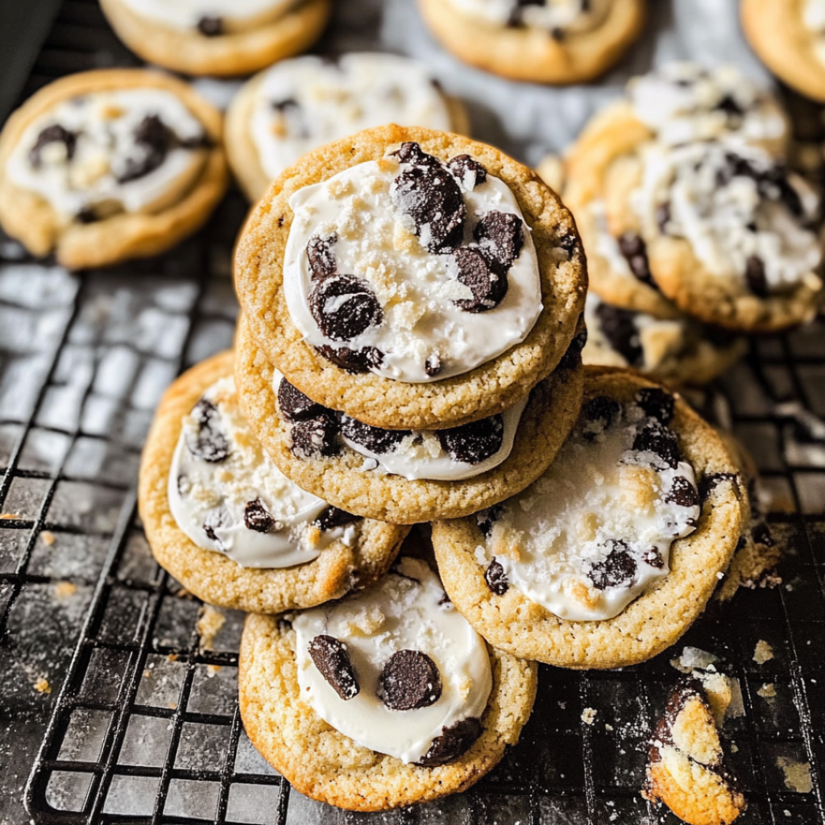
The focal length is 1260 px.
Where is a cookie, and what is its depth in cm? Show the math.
Pixel: (406, 455)
Edges: (252, 431), (552, 455)
Size in the image = sqrt((552 - 252)^2 + (455 - 431)^2) = 301 px
Actual size: about 7.0 cm
Distance from the camera = focal length * actual size / size in the image = 1260 * 7.0 / 301 = 29.3 cm
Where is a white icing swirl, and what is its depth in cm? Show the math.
Pixel: (408, 275)
Edges: (291, 206), (519, 342)
Size in the image = sqrt((519 - 291)^2 + (342 - 206)^2) = 265 px
Actual size: about 5.9 cm
Distance from the camera = focal length * actual size / size in the image = 1260 * 5.9 / 265 = 28.1 cm
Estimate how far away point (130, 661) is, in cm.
32.6
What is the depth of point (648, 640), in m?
0.300
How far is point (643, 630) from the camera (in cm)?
30.1
